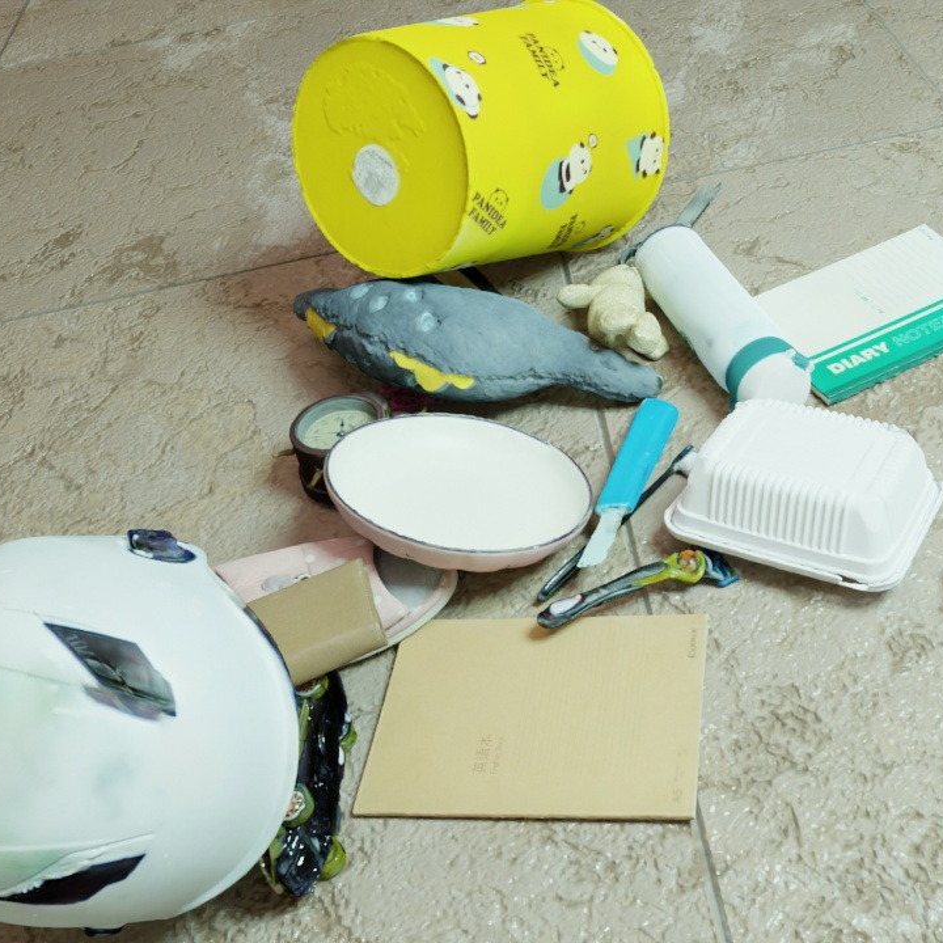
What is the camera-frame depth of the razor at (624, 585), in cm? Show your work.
Edge pixels: (536, 617), (733, 567)
Physical size parallel to the image plane ~ 13.7 cm
Apparent size = sqrt((733 - 536)**2 + (617 - 567)**2) = 203 px
Focal length ~ 1200 px
Depth = focal length * physical size / apparent size = 1200 * 13.7 / 203 = 81.0 cm
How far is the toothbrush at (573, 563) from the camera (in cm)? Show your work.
Edge pixels: (535, 602), (693, 450)
Physical size parallel to the image plane ~ 16.0 cm
Apparent size = sqrt((693 - 535)**2 + (602 - 450)**2) = 219 px
Depth = focal length * physical size / apparent size = 1200 * 16.0 / 219 = 87.7 cm
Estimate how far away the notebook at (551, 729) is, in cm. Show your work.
Edge pixels: (376, 723), (700, 720)
Physical size parallel to the image plane ~ 20.7 cm
Apparent size = sqrt((700 - 376)**2 + (723 - 720)**2) = 324 px
Depth = focal length * physical size / apparent size = 1200 * 20.7 / 324 = 76.7 cm
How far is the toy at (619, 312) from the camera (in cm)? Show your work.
Edge pixels: (615, 264), (656, 360)
Physical size parallel to the image plane ~ 8.6 cm
Apparent size = sqrt((656 - 615)**2 + (360 - 264)**2) = 104 px
Depth = focal length * physical size / apparent size = 1200 * 8.6 / 104 = 99.2 cm
